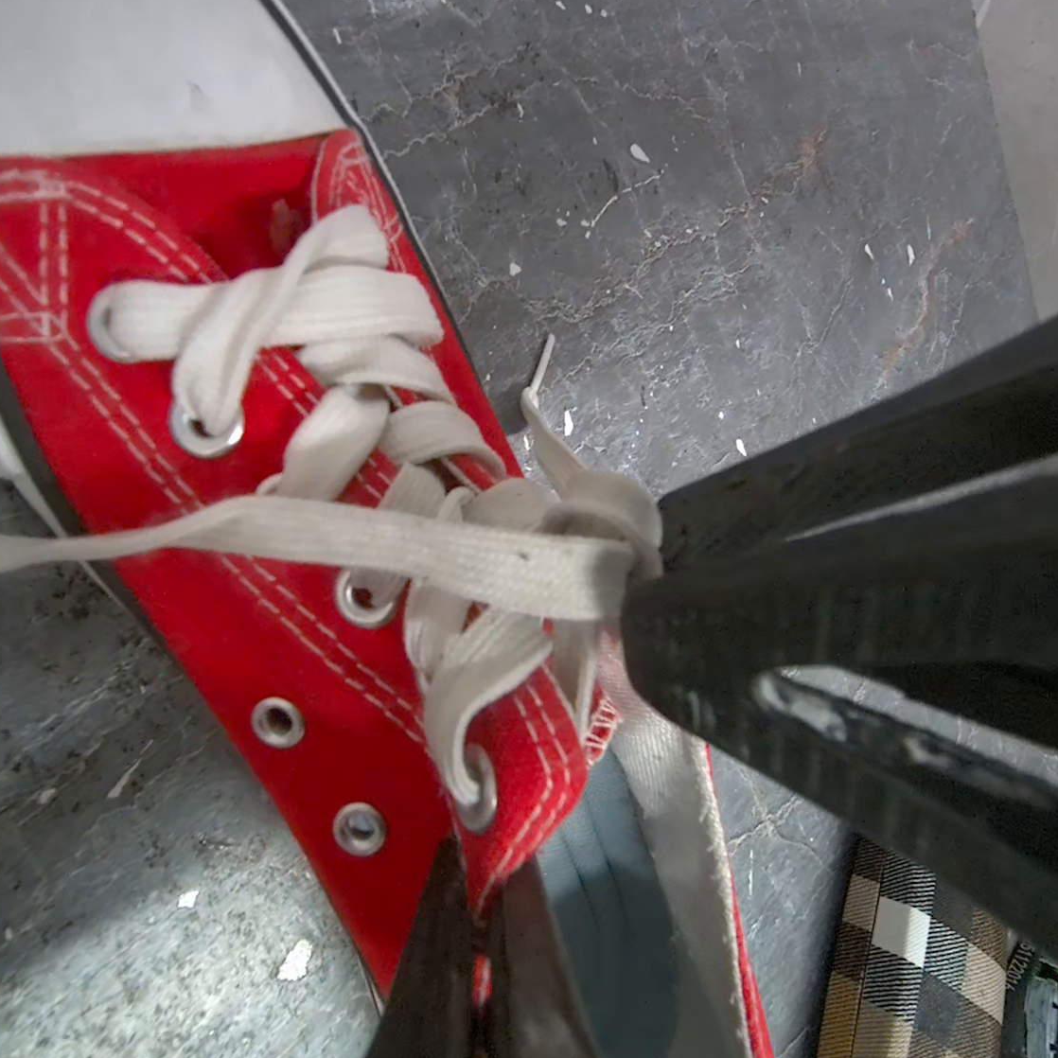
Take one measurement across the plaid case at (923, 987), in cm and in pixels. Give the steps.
True size ~ 6.0 cm
Edges: (830, 975), (1003, 998)
Size in the image = sqrt((1003 - 830)**2 + (998 - 975)**2) = 175 px
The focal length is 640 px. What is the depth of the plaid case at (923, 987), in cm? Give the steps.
Depth = focal length * true size / size in the image = 640 * 6.0 / 175 = 21.9 cm
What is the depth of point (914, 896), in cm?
22.4
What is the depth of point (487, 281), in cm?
18.0
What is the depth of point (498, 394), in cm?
17.7
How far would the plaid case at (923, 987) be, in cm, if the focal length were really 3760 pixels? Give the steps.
Depth = focal length * true size / size in the image = 3760 * 6.0 / 175 = 128.9 cm
